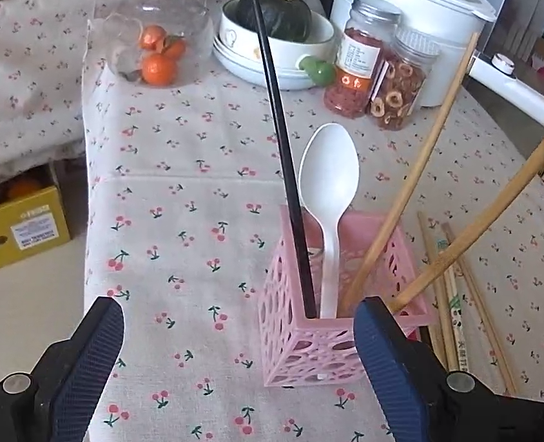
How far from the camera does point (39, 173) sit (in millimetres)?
570

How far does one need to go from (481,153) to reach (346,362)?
16.66 inches

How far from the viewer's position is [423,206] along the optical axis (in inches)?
15.99

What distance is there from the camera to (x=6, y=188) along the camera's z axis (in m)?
0.533

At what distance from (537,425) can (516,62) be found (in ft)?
4.521

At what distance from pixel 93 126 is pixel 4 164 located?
201 mm

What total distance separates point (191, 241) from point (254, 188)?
85 millimetres

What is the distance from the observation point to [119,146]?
0.363 m

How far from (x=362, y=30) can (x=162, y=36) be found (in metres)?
0.234

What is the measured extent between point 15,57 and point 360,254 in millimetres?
509

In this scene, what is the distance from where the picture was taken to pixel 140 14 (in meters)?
0.381

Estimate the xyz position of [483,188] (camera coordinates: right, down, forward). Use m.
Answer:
(0.272, -0.038, 0.455)

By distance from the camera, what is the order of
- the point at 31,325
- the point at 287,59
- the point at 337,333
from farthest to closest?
the point at 31,325, the point at 287,59, the point at 337,333

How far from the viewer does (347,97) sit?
464 mm

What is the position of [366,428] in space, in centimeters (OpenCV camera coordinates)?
(6.7, 14.3, 24.2)

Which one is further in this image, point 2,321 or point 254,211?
point 2,321

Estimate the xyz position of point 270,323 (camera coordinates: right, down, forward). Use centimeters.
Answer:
(-0.1, 6.5, 24.7)

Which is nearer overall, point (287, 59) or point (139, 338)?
point (139, 338)

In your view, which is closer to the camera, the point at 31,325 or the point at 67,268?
the point at 31,325

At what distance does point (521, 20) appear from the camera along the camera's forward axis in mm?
781

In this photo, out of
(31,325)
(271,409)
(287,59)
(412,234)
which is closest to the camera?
(271,409)

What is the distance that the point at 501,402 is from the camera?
0.074 metres

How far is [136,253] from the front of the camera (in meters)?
0.294
